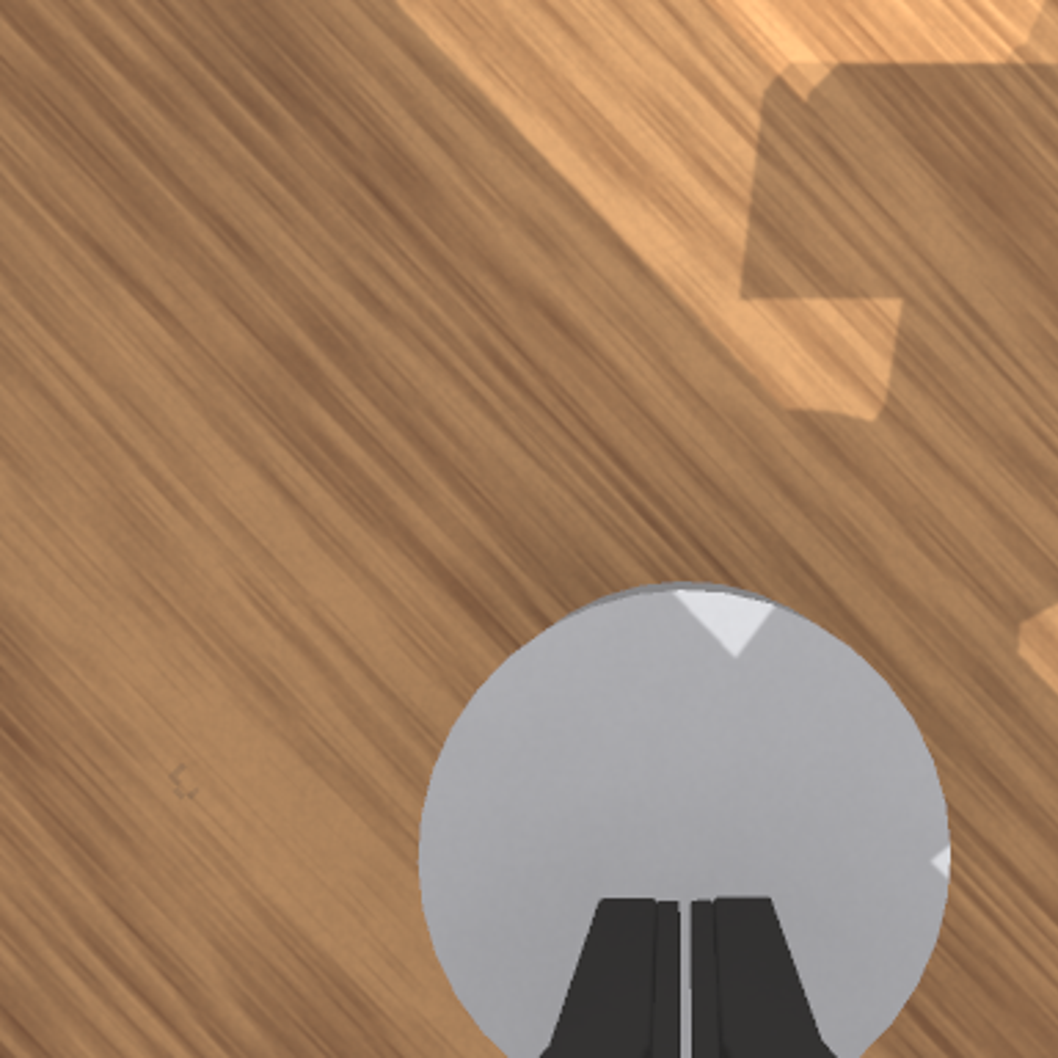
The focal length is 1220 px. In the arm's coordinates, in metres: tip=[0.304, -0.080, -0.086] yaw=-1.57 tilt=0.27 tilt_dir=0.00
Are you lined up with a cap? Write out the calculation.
Cap: at (684, 805)
Where the gripper would land: (685, 947)
Gap right in the picture: about 0.000 m
Gap up in the picture: about 0.012 m
Picture right, in the arm's axes = (cos(yaw), sin(yaw)) = (cos(-1.57), sin(-1.57)) = (0.001, -1.000)
Picture up, in the arm's axes = (-sin(yaw), cos(yaw)) = (1.000, 0.001)
Move = gap right * picture right + gap up * picture up = 0.000 * (0.001, -1.000) + 0.012 * (1.000, 0.001) = (0.012, 0.000) m
Target = tip + move = (0.304, -0.080) + (0.012, 0.000) = (0.316, -0.080) m
Distance to move = sqrt(0.012^2 + 0.000^2) = 0.012 m
Lined up (within 0.02 m)? 0.012 < 0.02, so yes
